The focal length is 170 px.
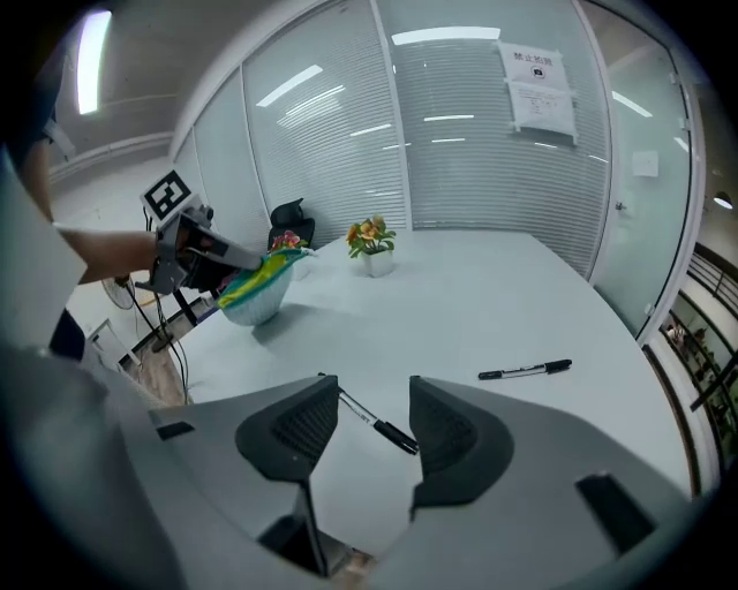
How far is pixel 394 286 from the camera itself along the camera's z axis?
40.6 centimetres

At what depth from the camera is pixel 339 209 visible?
984mm

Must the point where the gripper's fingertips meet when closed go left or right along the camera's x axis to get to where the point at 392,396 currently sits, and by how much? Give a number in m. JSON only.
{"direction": "right", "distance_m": 0.030}

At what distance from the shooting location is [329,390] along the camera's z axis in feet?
0.29

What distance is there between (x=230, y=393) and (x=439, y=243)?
0.73 meters

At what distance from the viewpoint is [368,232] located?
0.41 m

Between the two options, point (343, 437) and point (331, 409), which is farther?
point (343, 437)

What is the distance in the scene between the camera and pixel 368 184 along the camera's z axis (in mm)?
852

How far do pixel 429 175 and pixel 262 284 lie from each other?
2.858ft

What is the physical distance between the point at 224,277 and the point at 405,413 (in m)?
0.31

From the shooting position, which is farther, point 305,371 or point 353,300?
point 353,300

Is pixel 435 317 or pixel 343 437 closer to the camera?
pixel 343 437

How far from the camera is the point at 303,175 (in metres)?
0.94

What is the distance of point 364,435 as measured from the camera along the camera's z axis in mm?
150

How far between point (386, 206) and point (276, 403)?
0.98m

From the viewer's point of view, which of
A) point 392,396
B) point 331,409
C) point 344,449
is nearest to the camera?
point 331,409

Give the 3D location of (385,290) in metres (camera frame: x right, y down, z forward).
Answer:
(0.029, -0.004, 0.395)

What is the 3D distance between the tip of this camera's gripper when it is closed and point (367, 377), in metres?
0.12

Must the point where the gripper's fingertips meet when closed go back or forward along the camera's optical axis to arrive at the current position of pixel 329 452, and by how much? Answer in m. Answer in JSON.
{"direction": "forward", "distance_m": 0.030}

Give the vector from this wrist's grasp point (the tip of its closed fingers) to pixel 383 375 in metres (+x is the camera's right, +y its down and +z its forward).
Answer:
(0.020, 0.054, 0.106)

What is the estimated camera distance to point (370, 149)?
746 mm

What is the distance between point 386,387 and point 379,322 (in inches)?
4.95

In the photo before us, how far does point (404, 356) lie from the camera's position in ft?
0.76

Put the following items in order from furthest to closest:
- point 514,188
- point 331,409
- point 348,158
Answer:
point 348,158
point 514,188
point 331,409

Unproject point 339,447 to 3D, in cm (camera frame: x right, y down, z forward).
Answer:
(-3.4, 15.7, 14.0)

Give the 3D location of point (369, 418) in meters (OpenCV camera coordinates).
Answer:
(-0.004, 0.137, 0.164)

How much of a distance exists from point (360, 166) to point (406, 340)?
0.94 meters
